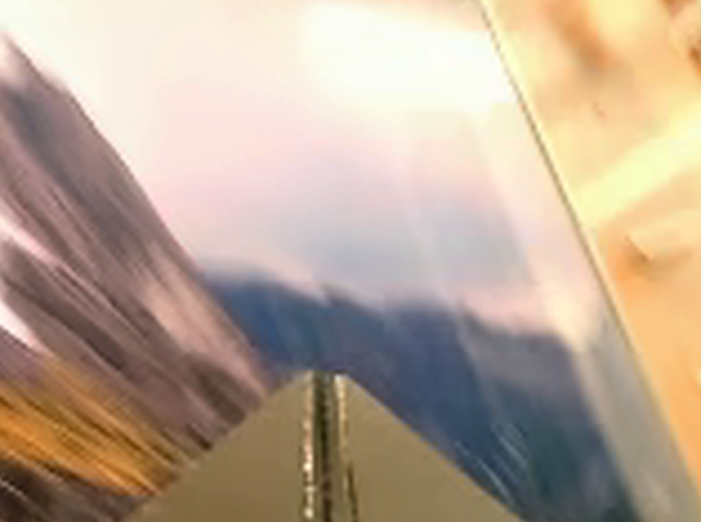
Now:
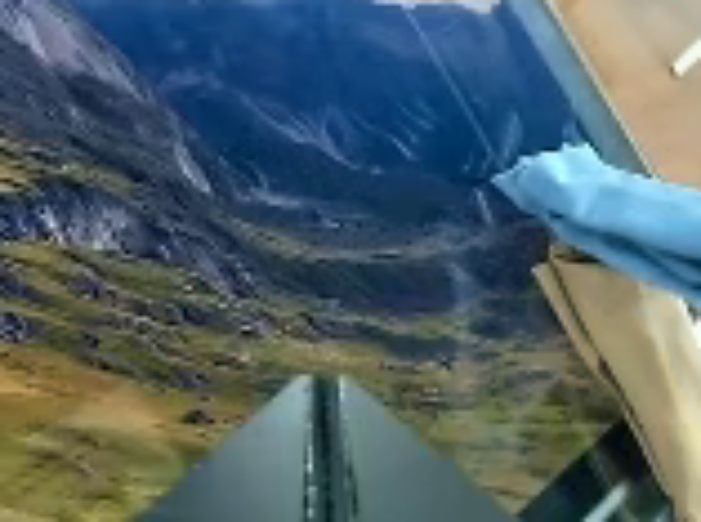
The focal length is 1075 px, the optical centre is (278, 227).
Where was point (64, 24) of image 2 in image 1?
[199, 306]
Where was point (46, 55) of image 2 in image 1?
[181, 339]
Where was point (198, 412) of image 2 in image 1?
out of view
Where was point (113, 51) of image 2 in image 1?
[240, 339]
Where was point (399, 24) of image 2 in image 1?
[502, 346]
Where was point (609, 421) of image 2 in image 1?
out of view
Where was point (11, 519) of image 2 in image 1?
out of view
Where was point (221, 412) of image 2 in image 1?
out of view
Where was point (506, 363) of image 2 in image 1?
out of view
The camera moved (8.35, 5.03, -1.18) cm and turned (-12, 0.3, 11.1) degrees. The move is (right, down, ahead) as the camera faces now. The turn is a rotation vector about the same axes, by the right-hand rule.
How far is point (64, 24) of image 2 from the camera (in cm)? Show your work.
Same point in image 1: (199, 306)
Lens distortion: small
Corrected for the turn = (199, 306) rotated by (12, -0.3, -11.1) degrees = (188, 96)
Disparity in x = 188 - 64 = 124 px
Pixels from centre = 188 - 278 = -90 px
Depth = (focal length * move right - pixels from centre * move ahead) / disparity = (1075 * 8.35 - (-90) * (-1.18)) / 124 = (8976.25 - 106.2) / 124 = 8870.05 / 124 = 71.5 cm
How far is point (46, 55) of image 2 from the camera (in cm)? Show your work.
Same point in image 1: (181, 339)
Lens distortion: small
Corrected for the turn = (181, 339) rotated by (12, -0.3, -11.1) degrees = (177, 132)
Disparity in x = 177 - 46 = 131 px
Pixels from centre = 177 - 278 = -101 px
Depth = (focal length * move right - pixels from centre * move ahead) / disparity = (1075 * 8.35 - (-101) * (-1.18)) / 131 = (8976.25 - 119.18) / 131 = 8857.07 / 131 = 67.6 cm
